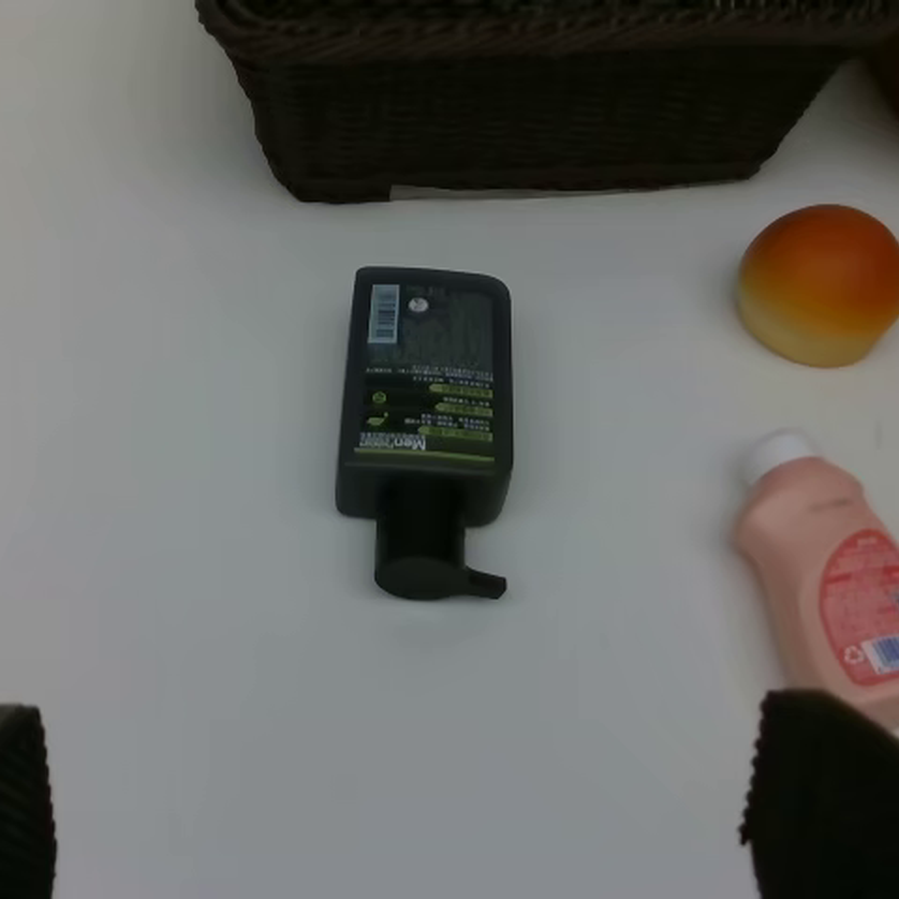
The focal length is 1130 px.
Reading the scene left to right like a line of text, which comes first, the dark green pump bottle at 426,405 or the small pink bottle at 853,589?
The dark green pump bottle.
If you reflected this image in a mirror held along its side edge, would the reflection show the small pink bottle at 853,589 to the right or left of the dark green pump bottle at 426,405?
Left.
